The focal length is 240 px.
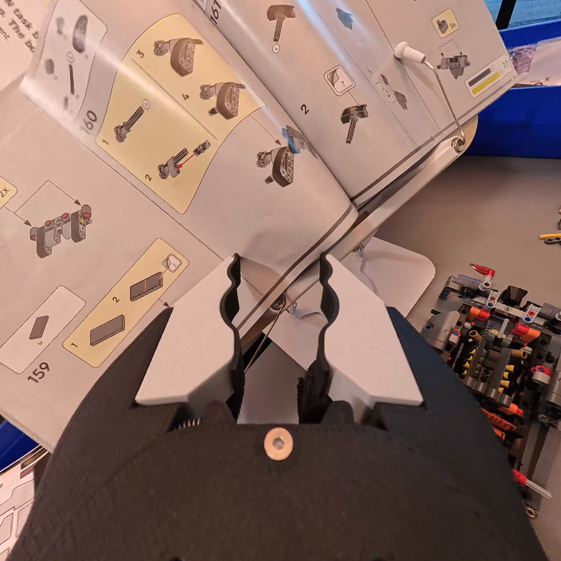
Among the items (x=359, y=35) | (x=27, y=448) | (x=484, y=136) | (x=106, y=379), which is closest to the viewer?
(x=106, y=379)

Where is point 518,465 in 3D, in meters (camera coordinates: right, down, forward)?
(0.193, 0.150, 0.192)

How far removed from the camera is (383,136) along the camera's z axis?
0.147m

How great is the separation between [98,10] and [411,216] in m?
0.404

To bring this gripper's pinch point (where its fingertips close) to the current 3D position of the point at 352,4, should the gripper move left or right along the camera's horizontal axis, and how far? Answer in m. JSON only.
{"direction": "right", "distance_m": 0.056}

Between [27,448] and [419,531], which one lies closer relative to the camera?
[419,531]

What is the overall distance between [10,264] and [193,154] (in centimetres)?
11.9

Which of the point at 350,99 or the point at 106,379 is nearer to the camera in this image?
the point at 106,379

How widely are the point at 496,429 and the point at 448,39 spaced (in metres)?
0.342

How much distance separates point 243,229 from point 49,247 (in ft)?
0.360

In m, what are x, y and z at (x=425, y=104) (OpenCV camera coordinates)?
(0.123, -0.149, 0.199)

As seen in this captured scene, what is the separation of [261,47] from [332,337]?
17.5 cm

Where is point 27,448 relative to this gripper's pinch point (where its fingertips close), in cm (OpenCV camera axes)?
(-30.5, 21.8, 13.2)

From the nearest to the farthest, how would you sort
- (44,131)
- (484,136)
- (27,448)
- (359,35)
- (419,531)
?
(419,531) → (44,131) → (359,35) → (27,448) → (484,136)

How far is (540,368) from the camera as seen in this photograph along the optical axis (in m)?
0.207

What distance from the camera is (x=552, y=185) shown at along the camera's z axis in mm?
336

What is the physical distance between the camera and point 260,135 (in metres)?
0.133

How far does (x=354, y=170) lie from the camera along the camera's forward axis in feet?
0.505

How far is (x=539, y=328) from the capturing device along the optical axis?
23.9cm

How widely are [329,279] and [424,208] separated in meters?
0.367

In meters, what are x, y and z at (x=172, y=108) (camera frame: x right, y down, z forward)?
(-0.060, -0.095, 0.130)

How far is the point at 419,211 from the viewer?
383 millimetres

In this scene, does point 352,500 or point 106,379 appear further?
point 106,379

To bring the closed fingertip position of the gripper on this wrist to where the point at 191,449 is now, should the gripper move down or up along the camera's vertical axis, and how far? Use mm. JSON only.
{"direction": "down", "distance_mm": 50}

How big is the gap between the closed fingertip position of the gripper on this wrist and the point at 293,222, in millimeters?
24

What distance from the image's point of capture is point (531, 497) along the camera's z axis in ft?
0.591

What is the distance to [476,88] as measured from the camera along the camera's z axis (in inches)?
8.30
